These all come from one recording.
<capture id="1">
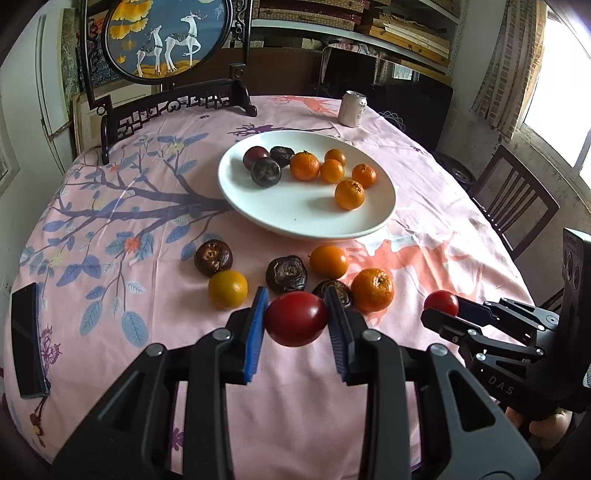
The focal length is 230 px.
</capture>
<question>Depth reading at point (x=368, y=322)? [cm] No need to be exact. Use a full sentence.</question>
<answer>Point (x=368, y=322) appears at a camera distance of 21 centimeters.</answer>
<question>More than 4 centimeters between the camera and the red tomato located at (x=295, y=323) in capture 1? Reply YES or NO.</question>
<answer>YES</answer>
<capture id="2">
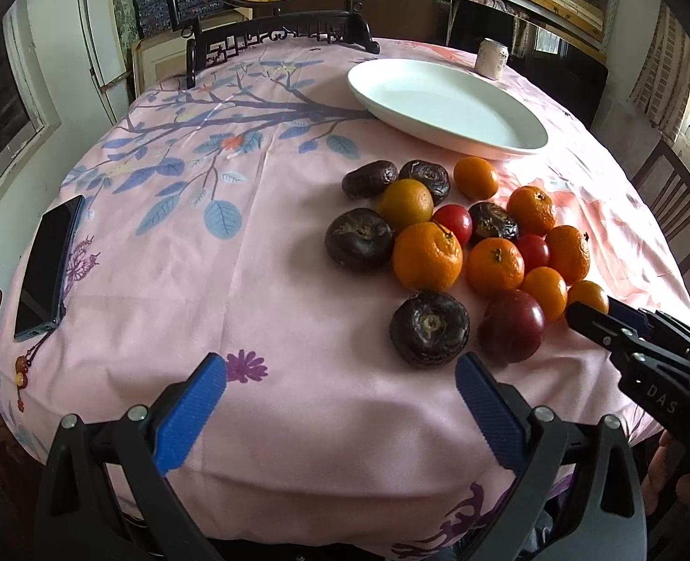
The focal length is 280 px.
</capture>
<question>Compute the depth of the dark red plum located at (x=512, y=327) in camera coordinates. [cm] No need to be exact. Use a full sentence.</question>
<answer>The z-distance from the camera to the dark red plum located at (x=512, y=327) is 12 centimeters.</answer>
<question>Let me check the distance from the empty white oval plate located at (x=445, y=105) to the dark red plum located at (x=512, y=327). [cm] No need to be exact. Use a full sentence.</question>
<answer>The Euclidean distance from the empty white oval plate located at (x=445, y=105) to the dark red plum located at (x=512, y=327) measures 30 centimeters.</answer>
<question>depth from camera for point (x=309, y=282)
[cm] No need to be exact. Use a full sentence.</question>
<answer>The camera is separated from point (x=309, y=282) by 17 centimeters.</answer>
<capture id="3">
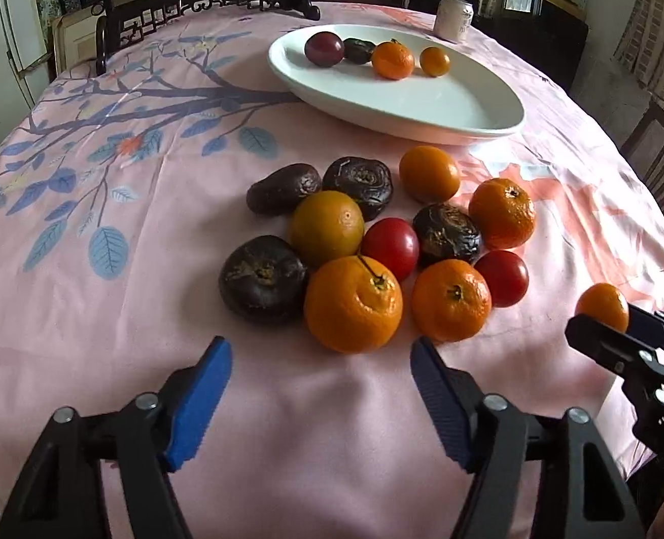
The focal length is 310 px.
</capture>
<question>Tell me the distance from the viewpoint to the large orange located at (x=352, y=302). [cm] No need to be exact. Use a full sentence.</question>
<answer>Along the camera's viewing axis, the large orange located at (x=352, y=302) is 11 centimeters out.</answer>
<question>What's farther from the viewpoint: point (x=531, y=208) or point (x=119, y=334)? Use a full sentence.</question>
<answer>Of point (x=531, y=208) and point (x=119, y=334), the one with the larger depth is point (x=531, y=208).</answer>
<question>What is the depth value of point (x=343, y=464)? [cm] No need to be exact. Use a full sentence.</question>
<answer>The distance between the lens and point (x=343, y=464) is 11 centimeters.</answer>
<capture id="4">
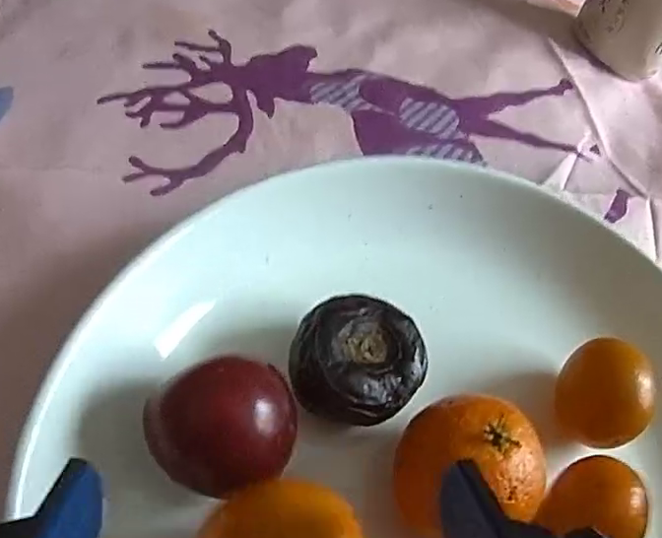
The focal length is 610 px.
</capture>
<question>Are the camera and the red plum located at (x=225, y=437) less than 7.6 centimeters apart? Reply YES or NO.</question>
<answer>NO</answer>
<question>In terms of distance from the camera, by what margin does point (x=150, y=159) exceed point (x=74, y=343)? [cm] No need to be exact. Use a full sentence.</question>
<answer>Seen from the camera, point (x=150, y=159) lies further off than point (x=74, y=343) by about 8 centimeters.</answer>
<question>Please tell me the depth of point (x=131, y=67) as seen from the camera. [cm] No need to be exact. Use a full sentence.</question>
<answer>The distance between the camera and point (x=131, y=67) comes out to 26 centimeters.</answer>
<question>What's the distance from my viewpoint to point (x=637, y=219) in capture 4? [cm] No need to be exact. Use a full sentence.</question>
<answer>From where the picture was taken, point (x=637, y=219) in capture 4 is about 26 centimeters away.</answer>
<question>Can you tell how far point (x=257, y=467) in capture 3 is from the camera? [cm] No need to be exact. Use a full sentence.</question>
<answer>Point (x=257, y=467) in capture 3 is at a depth of 10 centimeters.</answer>
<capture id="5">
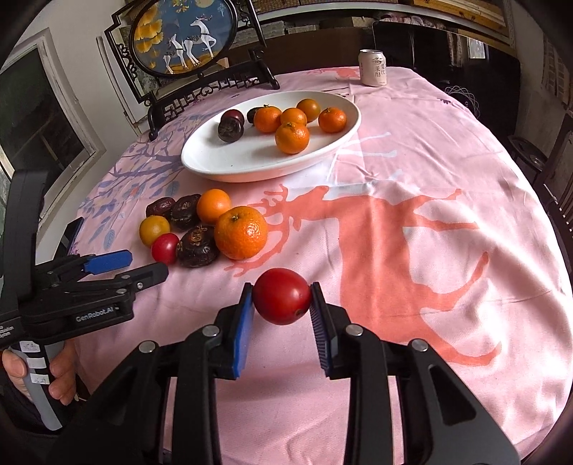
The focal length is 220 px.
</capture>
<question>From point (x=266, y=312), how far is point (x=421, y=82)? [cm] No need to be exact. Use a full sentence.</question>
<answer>The distance from point (x=266, y=312) to point (x=421, y=82) is 60 centimeters.</answer>
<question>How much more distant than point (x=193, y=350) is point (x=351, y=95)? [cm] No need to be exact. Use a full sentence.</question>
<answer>Depth-wise, point (x=351, y=95) exceeds point (x=193, y=350) by 27 centimeters.</answer>
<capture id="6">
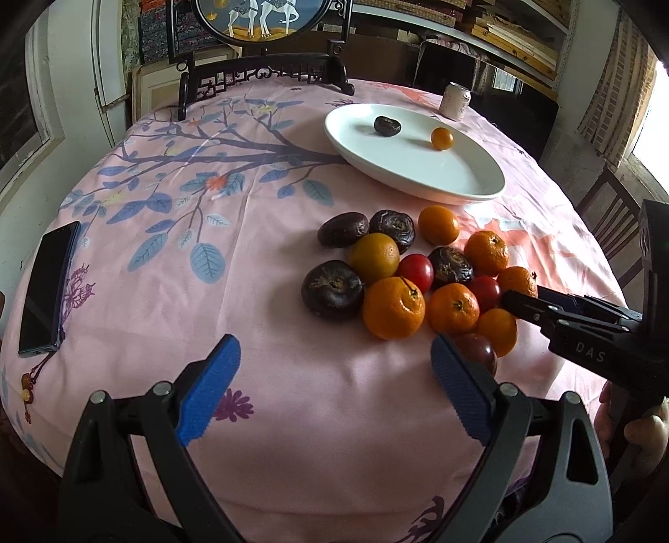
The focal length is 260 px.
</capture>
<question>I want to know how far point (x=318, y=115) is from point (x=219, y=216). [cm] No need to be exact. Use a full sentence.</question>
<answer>Point (x=318, y=115) and point (x=219, y=216) sit about 27 centimeters from each other.</answer>
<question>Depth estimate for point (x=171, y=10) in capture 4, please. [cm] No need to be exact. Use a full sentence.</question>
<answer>The camera sees point (x=171, y=10) in capture 4 at a depth of 29 centimeters.</answer>
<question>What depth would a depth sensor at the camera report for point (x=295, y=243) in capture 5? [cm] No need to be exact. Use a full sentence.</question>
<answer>The distance between the camera and point (x=295, y=243) in capture 5 comes out to 18 centimeters.</answer>
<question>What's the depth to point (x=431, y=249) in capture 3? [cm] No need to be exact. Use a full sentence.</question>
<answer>The estimated depth of point (x=431, y=249) in capture 3 from the camera is 15 centimeters.</answer>
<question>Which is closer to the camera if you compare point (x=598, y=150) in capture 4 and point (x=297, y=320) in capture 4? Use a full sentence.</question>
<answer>Comparing how far point (x=598, y=150) in capture 4 and point (x=297, y=320) in capture 4 are from the camera, the nearer is point (x=297, y=320) in capture 4.</answer>
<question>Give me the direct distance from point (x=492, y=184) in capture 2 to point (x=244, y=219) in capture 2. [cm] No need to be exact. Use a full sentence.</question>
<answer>The Euclidean distance from point (x=492, y=184) in capture 2 to point (x=244, y=219) in capture 2 measures 19 centimeters.</answer>
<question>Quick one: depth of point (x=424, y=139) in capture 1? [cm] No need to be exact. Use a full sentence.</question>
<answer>The distance from the camera to point (x=424, y=139) in capture 1 is 130 centimeters.</answer>
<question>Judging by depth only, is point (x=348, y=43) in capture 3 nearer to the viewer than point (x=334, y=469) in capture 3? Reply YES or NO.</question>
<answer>NO</answer>
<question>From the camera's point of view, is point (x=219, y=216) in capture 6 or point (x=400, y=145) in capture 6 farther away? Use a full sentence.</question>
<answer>In terms of distance to the camera, between point (x=400, y=145) in capture 6 and point (x=219, y=216) in capture 6 the larger belongs to point (x=400, y=145) in capture 6.</answer>
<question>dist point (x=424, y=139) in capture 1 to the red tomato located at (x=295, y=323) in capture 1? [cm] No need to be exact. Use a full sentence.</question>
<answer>The red tomato located at (x=295, y=323) in capture 1 lies at a distance from point (x=424, y=139) in capture 1 of about 166 centimeters.</answer>
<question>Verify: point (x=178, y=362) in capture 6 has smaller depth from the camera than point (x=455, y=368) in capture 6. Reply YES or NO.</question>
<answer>NO</answer>
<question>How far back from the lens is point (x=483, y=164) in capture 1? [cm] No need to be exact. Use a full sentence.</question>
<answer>As far as I can tell, point (x=483, y=164) in capture 1 is 108 centimeters from the camera.</answer>
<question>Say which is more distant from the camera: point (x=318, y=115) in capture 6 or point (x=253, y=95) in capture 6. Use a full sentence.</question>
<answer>In terms of distance to the camera, between point (x=318, y=115) in capture 6 and point (x=253, y=95) in capture 6 the larger belongs to point (x=253, y=95) in capture 6.</answer>
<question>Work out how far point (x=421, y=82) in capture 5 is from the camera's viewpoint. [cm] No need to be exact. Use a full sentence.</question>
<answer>The distance between the lens and point (x=421, y=82) in capture 5 is 37 centimeters.</answer>
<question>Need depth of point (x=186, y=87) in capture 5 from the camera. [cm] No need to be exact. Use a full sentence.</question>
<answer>Along the camera's viewing axis, point (x=186, y=87) in capture 5 is 48 centimeters out.</answer>
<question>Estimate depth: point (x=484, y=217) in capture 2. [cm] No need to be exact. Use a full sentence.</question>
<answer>In camera coordinates, point (x=484, y=217) in capture 2 has a depth of 17 centimeters.</answer>
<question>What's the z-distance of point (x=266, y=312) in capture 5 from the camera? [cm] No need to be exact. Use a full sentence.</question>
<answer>Point (x=266, y=312) in capture 5 lies at roughly 11 centimeters from the camera.</answer>
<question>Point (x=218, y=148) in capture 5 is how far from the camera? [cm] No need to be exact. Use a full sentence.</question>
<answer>As far as I can tell, point (x=218, y=148) in capture 5 is 31 centimeters from the camera.</answer>
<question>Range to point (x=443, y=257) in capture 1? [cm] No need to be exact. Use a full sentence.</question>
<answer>The image puts point (x=443, y=257) in capture 1 at a depth of 27 centimeters.</answer>
